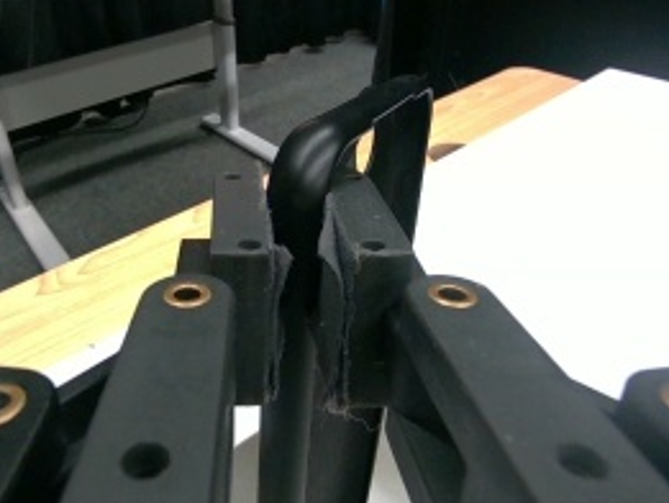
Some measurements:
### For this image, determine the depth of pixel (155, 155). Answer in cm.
180.3

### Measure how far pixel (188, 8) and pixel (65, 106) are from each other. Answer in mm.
685

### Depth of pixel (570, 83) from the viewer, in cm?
65.1

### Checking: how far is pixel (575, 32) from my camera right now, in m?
1.352

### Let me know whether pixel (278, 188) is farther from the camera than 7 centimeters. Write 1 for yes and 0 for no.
1

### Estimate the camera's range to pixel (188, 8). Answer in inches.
77.6

